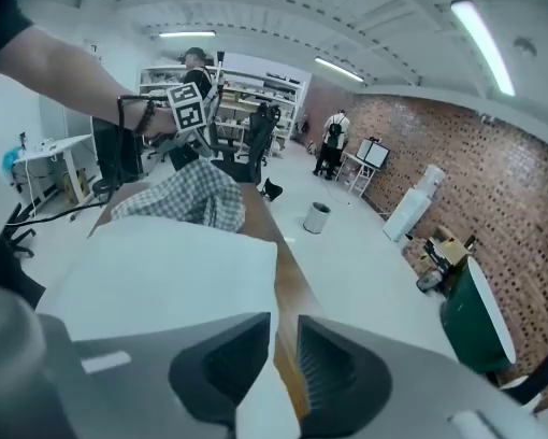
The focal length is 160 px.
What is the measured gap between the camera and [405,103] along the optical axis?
2.610m

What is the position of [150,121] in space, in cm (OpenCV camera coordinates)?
(-24.8, -20.1, 26.1)

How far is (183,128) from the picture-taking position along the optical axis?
0.299 m

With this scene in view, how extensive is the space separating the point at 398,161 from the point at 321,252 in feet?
9.321

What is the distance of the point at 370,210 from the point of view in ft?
10.436

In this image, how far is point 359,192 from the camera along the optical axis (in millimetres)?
3703

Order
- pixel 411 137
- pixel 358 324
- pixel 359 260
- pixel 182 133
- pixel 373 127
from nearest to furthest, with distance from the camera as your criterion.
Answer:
pixel 182 133 < pixel 358 324 < pixel 359 260 < pixel 411 137 < pixel 373 127

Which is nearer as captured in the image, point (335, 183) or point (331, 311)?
point (331, 311)

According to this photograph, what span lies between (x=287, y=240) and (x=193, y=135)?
149.9 cm

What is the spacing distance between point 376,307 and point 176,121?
1.837 metres

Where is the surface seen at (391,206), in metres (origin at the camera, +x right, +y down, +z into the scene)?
(2.417, -0.308, 2.908)

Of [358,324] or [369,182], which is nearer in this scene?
[358,324]

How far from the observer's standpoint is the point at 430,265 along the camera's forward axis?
1.649 m

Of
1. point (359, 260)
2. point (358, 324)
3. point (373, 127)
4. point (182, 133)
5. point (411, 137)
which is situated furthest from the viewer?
point (373, 127)

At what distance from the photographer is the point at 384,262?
1866mm

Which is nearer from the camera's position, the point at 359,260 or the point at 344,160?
the point at 359,260

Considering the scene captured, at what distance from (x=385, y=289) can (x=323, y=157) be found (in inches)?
135.84

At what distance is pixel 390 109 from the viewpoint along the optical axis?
3017 millimetres

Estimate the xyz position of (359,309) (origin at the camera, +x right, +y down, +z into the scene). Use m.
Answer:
(0.752, 0.788, 1.209)

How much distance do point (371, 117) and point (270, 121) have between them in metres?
3.853

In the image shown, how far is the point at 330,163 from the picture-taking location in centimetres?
402.4

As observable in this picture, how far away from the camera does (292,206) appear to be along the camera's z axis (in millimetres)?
2409

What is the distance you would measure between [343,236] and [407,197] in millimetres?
1347
